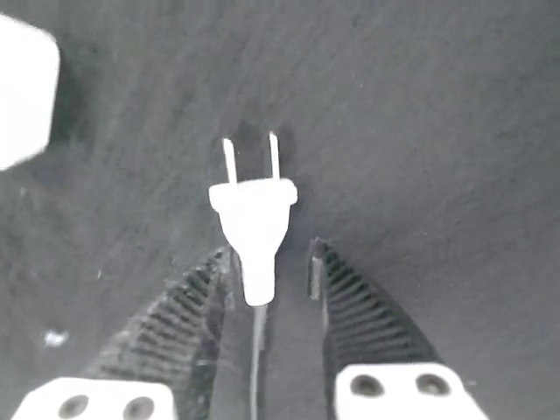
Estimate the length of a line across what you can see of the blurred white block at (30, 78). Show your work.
Actual size ≈ 3.4 cm
Opposite edges: (30, 24), (30, 158)
Apparent size = 158 - 24 = 134 px
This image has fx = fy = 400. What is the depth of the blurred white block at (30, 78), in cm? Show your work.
Distance = focal length × actual size / apparent size = 400 × 3.4 / 134 = 10.1 cm
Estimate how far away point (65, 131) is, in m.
0.11
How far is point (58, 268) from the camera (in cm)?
12.8
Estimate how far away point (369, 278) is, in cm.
10.7
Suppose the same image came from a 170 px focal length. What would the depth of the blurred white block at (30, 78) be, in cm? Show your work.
Distance = focal length × actual size / apparent size = 170 × 3.4 / 134 = 4.3 cm
